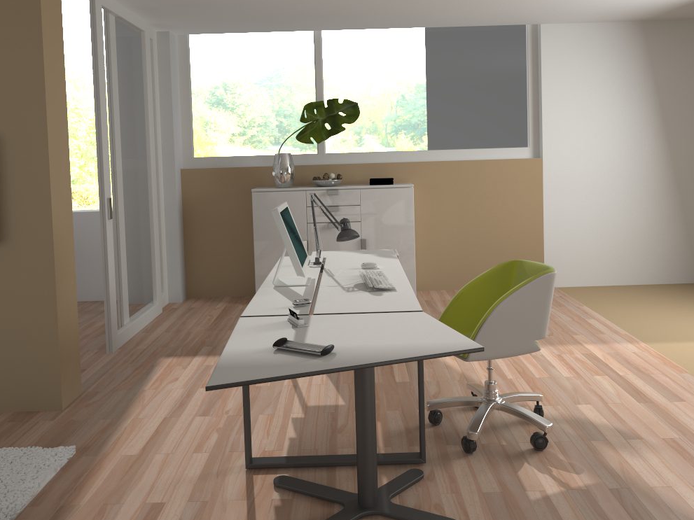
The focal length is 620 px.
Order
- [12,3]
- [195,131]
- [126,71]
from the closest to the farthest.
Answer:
[12,3]
[126,71]
[195,131]

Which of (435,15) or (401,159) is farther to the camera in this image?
(401,159)

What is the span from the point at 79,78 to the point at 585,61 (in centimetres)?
1009

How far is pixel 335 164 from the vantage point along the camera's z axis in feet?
19.9

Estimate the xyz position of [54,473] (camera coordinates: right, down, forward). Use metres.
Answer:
(-1.30, 0.94, 2.89)

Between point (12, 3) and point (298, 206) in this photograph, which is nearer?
point (12, 3)

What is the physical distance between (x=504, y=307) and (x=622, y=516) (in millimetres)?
923

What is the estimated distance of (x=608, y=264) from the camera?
6242mm

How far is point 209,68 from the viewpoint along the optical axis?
19.8ft

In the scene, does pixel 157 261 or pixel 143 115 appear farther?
pixel 157 261

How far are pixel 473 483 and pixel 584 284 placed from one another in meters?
4.10

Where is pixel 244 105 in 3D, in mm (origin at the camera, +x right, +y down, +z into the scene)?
(-1041, -1558, 6093)

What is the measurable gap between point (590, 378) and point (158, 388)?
2.61 metres

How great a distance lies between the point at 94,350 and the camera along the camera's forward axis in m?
4.69

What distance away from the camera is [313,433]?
3.21m

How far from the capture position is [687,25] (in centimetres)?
584

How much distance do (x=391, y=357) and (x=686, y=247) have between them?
524 cm

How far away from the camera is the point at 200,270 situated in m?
6.27

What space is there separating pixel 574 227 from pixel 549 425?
3.69 meters

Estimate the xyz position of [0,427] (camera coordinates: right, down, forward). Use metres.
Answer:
(-1.83, 0.88, 3.40)

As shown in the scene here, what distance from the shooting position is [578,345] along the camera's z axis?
443 centimetres

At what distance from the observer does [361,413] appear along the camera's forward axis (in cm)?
245

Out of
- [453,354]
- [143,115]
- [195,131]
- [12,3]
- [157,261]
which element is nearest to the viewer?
[453,354]
